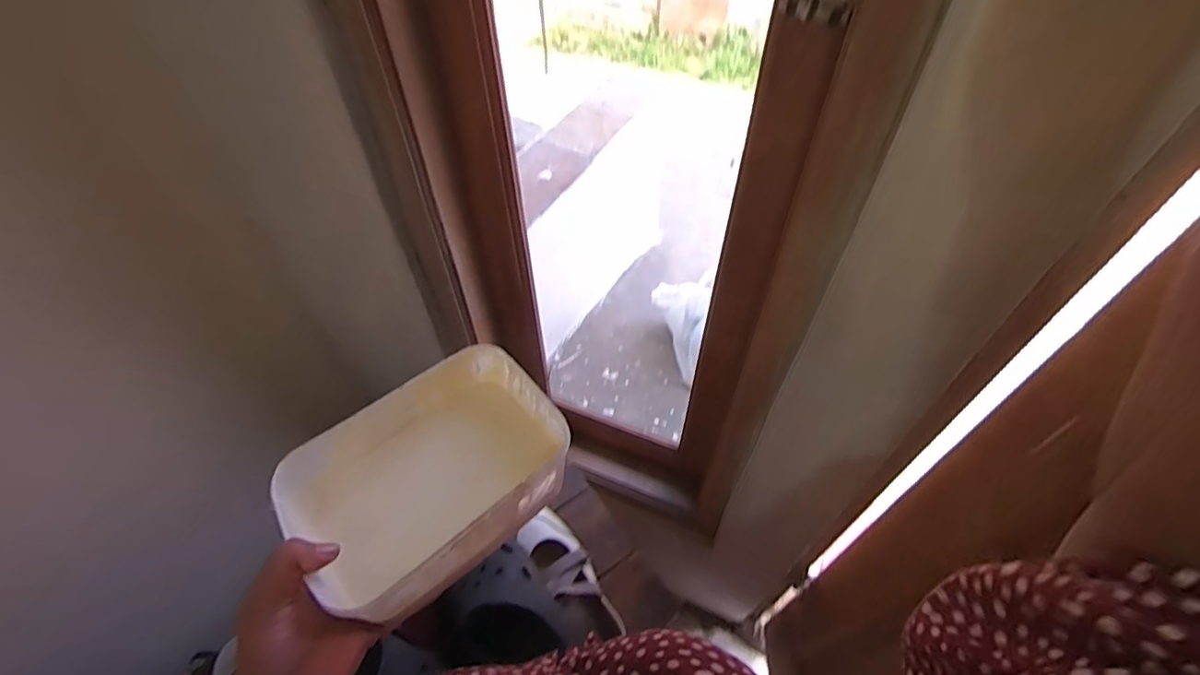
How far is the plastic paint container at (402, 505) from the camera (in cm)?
41.9
